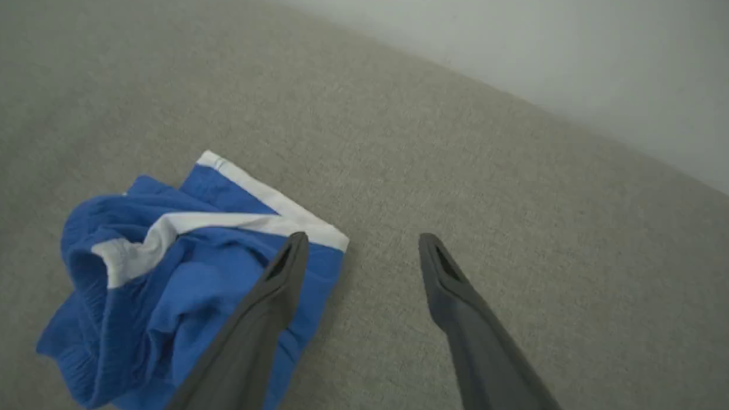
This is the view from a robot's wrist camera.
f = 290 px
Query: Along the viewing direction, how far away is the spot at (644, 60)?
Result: ~30.8 cm
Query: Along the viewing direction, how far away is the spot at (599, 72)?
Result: ~34.0 cm
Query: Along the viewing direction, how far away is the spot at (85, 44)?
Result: ~30.6 cm
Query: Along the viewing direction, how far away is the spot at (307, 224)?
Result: ~21.2 cm
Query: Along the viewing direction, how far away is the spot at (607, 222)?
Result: ~25.4 cm
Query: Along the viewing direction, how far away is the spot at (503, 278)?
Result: ~21.7 cm
